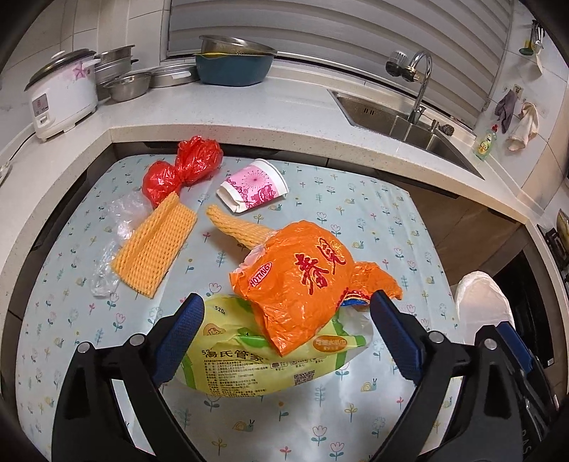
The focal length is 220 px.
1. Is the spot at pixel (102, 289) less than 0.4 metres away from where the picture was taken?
Yes
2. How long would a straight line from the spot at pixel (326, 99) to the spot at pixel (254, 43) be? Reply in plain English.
0.369 metres or so.
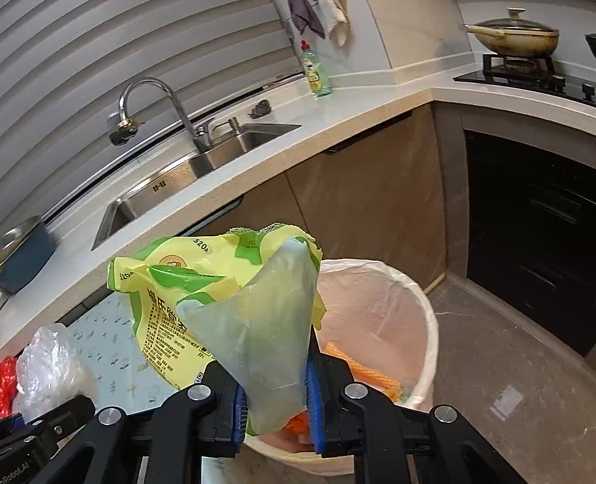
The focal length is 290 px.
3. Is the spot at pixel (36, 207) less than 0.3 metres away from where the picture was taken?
No
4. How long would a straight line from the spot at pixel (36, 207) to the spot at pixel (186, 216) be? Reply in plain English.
0.840 metres or so.
